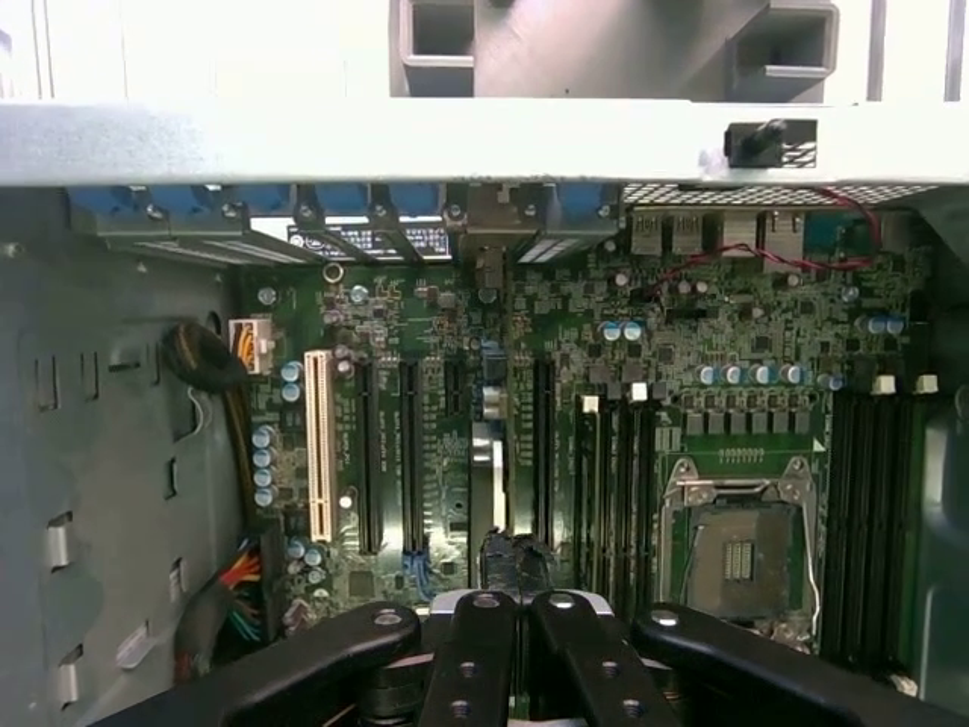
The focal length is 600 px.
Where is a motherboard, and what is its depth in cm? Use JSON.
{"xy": [627, 402], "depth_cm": 27.5}
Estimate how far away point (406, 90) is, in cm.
28.0
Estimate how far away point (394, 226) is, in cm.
16.4
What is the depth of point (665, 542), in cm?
28.5
